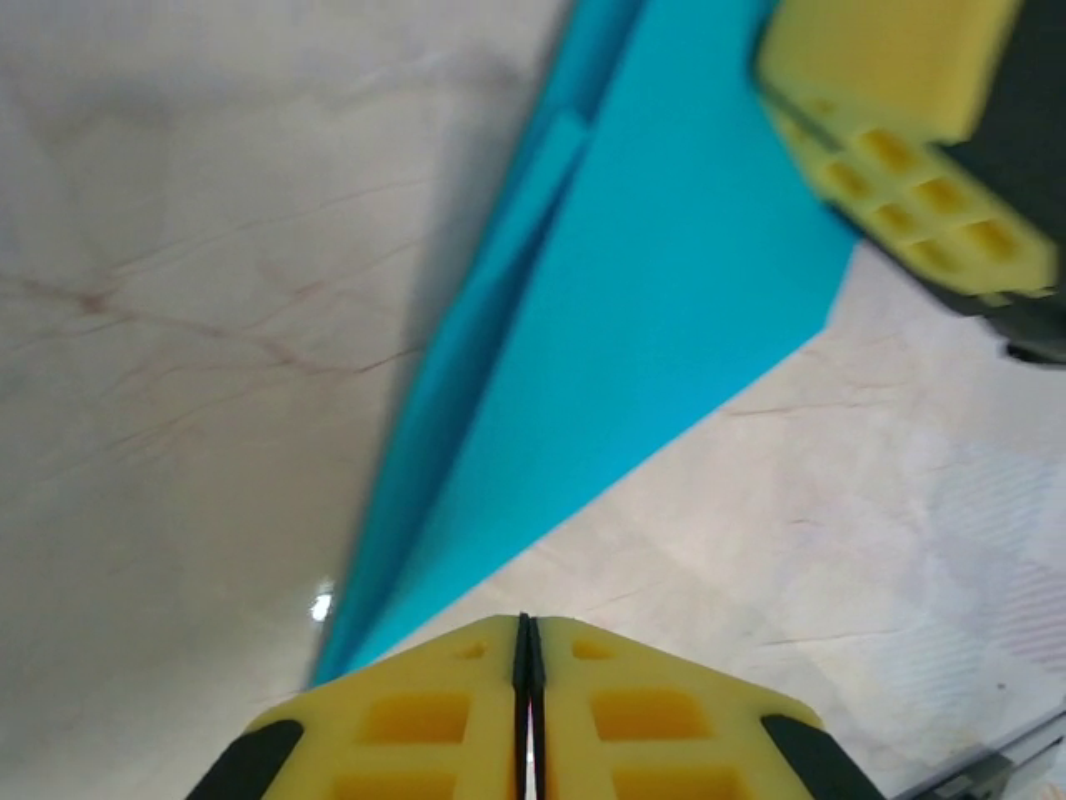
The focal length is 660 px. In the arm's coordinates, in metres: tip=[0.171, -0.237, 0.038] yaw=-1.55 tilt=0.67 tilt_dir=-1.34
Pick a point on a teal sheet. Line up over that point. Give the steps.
Teal sheet: at (660, 257)
Where the gripper would land: (444, 577)
Offset right in the picture: about 0.047 m
Offset up in the picture: about 0.049 m
Picture right, in the arm's axes = (cos(yaw), sin(yaw)) = (cos(-1.55), sin(-1.55)) = (0.021, -1.000)
Picture up, in the arm's axes = (-sin(yaw), cos(yaw)) = (1.000, 0.021)
Move = offset right * picture right + offset up * picture up = 0.047 * (0.021, -1.000) + 0.049 * (1.000, 0.021) = (0.050, -0.046) m
New position = tip + move = (0.171, -0.237) + (0.050, -0.046) = (0.221, -0.283) m
Length of the move = sqrt(0.050^2 + (-0.046)^2) = 0.068 m
Lined up before the move (within 0.02 m)? 0.068 >= 0.02, so no
